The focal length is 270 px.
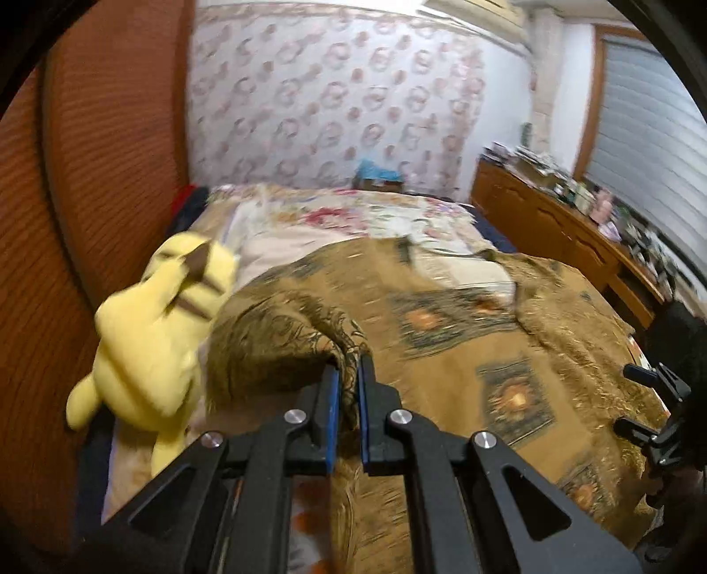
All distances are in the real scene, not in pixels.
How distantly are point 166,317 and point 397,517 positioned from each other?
401 millimetres

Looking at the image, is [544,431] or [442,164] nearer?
[544,431]

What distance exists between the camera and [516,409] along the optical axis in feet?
0.709

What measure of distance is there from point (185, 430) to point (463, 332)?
0.460 meters

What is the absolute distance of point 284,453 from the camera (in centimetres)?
6.0

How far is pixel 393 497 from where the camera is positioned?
0.147m

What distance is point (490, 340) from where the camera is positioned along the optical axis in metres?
0.280

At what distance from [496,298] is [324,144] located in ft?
6.100

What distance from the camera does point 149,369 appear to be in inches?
10.93

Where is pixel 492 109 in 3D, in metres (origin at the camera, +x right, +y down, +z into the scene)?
(1.196, -1.545, 1.671)

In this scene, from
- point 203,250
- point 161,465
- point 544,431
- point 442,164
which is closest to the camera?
point 544,431

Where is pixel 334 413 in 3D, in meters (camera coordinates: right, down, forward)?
(-0.005, 0.037, 0.077)

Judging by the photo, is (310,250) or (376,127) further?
(376,127)

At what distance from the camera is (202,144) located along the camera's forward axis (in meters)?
1.588

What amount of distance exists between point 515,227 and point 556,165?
2.000ft

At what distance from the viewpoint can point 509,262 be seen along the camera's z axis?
17.57 inches

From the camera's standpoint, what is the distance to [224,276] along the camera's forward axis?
0.476m

